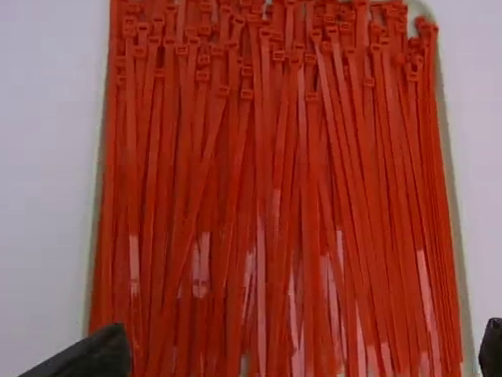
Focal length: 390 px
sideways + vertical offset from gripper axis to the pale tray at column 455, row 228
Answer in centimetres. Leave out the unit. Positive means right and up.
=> (11, -8)
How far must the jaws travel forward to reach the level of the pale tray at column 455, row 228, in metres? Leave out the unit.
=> 0.19
